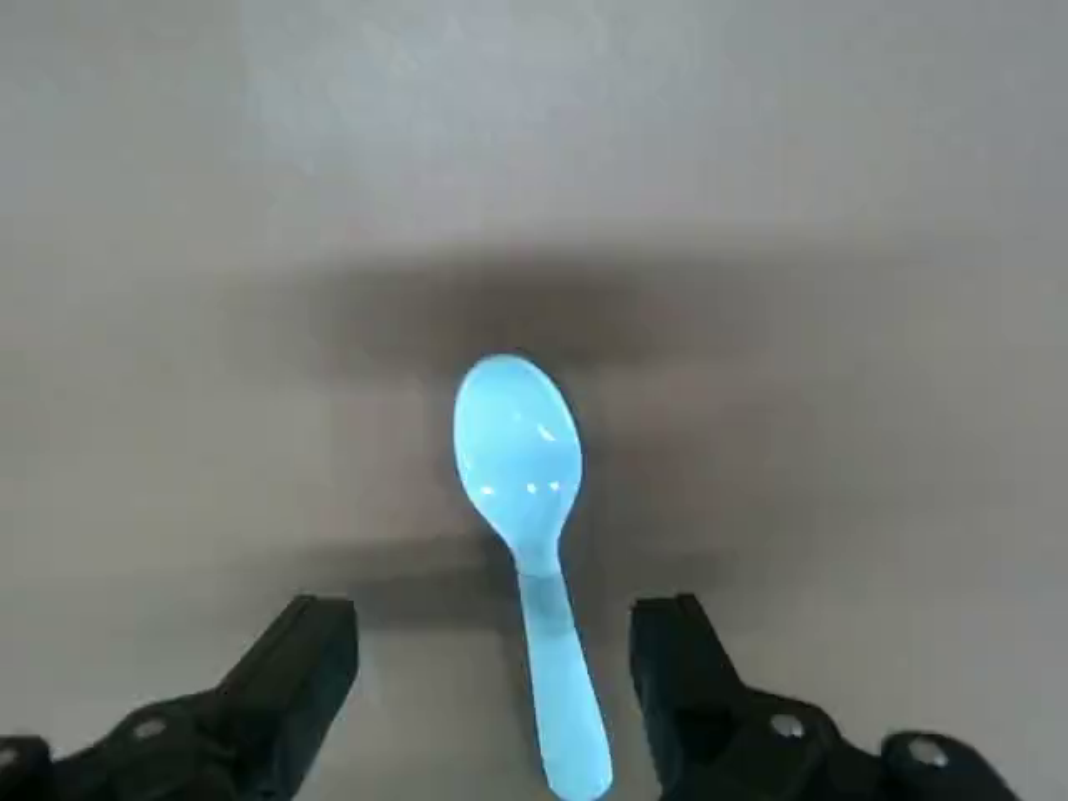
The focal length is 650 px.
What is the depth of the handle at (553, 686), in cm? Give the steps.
True span ≈ 1.7 cm
Opposite edges: (532, 691), (590, 680)
Apparent span = √((590 - 532)² + (691 - 680)²) = 59 px
Depth = focal length × true span / apparent span = 650 × 1.7 / 59 = 18.7 cm
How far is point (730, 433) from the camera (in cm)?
16.9
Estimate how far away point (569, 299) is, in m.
0.16
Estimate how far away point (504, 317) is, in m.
0.16
